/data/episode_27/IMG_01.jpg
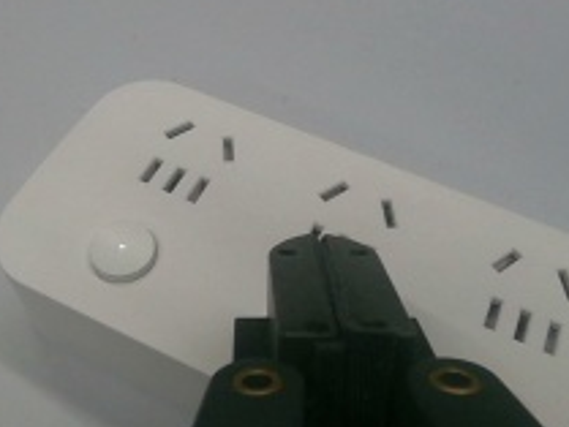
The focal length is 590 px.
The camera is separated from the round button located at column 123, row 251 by 0.128 m.
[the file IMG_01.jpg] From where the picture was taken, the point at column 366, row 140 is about 0.196 m away.
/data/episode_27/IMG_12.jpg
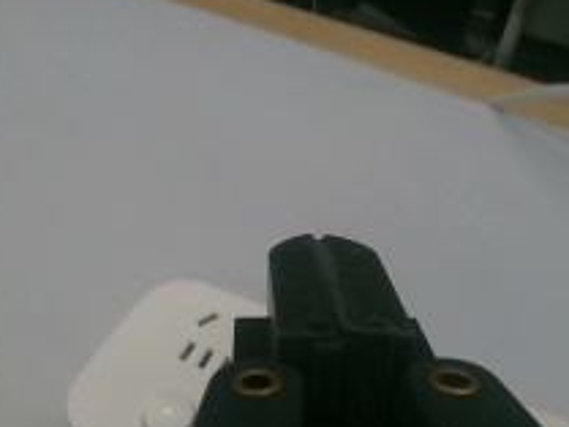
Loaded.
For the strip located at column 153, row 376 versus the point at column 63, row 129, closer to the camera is the strip located at column 153, row 376.
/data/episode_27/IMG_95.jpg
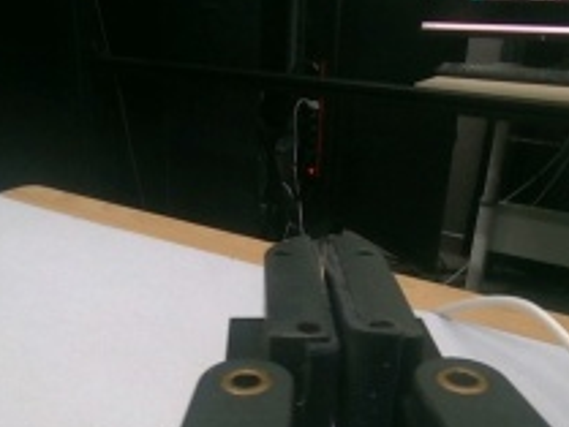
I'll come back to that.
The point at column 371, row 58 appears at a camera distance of 2.144 m.
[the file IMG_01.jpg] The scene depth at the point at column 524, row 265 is 0.137 m.
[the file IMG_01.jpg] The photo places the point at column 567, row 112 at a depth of 0.211 m.
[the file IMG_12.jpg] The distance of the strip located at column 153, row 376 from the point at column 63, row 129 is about 0.196 m.
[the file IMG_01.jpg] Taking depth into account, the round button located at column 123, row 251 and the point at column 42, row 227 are 0.021 m apart.
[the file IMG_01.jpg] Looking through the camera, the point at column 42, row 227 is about 0.132 m away.
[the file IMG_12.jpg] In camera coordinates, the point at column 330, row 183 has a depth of 0.309 m.
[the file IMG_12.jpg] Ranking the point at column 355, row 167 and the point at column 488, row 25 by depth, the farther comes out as the point at column 488, row 25.
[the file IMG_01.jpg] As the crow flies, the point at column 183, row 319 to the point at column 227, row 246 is 0.021 m.
